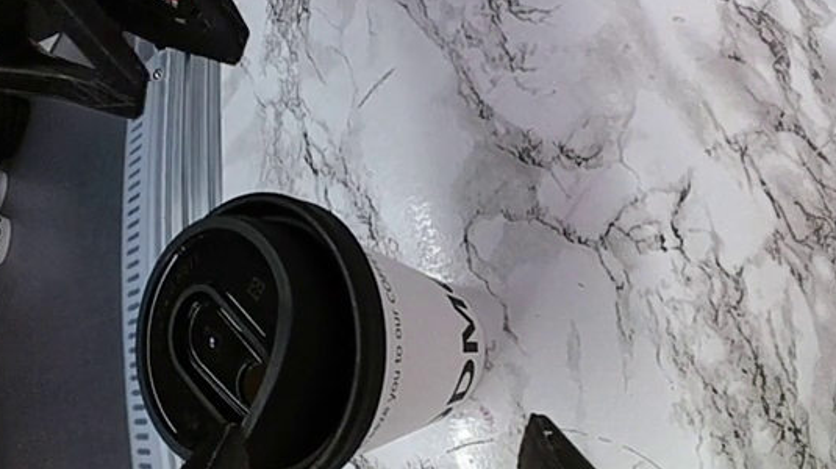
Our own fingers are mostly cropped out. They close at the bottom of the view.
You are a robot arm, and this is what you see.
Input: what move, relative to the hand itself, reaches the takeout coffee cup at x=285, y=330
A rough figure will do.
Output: Left 1 in, up 0 in, forward 1 in.
